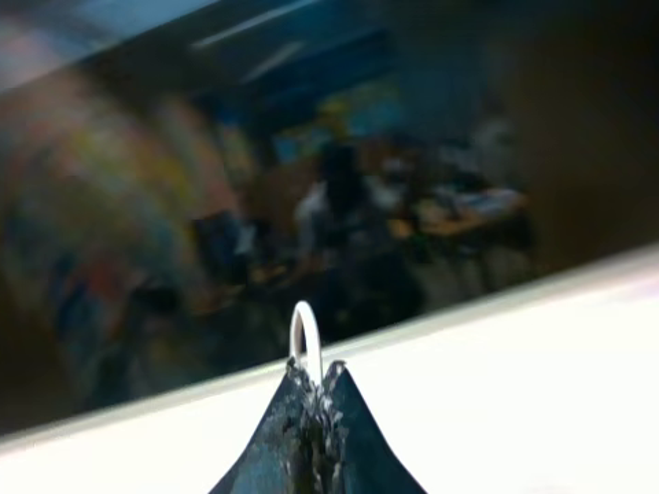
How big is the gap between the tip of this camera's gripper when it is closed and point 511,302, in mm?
488

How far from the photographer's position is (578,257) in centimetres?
59.0

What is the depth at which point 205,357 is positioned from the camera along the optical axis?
2.059 ft

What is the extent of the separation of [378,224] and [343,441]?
52.9 cm

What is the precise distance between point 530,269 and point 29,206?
2.245 feet

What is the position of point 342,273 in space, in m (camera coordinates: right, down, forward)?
(0.017, 0.036, 0.603)

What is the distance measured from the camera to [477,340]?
1.706 ft

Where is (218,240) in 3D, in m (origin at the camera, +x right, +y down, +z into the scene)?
(-0.150, -0.008, 0.598)

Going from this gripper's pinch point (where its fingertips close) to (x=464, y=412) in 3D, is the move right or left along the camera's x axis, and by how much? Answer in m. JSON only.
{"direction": "right", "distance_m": 0.163}

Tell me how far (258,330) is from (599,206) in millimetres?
473

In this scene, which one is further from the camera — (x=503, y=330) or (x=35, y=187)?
(x=35, y=187)

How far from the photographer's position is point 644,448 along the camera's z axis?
0.514m

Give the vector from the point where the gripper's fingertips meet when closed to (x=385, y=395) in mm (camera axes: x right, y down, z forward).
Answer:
(70, 143, 440)

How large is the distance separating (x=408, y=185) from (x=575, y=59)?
247mm

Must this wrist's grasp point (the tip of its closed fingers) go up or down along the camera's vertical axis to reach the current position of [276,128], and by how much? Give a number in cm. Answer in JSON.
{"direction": "up", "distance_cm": 18.7}

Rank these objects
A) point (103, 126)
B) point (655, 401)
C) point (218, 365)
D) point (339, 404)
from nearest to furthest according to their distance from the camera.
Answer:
point (339, 404)
point (655, 401)
point (103, 126)
point (218, 365)

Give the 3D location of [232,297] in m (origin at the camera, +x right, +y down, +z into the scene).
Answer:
(-0.134, 0.069, 0.611)

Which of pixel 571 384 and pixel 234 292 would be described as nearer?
pixel 571 384

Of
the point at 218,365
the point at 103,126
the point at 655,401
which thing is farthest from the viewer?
the point at 218,365

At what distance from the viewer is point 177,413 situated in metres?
0.554

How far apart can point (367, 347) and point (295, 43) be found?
0.386 m

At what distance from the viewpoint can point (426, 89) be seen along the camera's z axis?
0.558 meters

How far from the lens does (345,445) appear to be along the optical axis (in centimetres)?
6.7

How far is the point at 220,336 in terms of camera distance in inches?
24.47

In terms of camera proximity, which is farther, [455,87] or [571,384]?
[455,87]

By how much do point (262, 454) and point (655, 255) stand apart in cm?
60.1

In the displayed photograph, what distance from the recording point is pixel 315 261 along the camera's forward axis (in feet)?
1.971
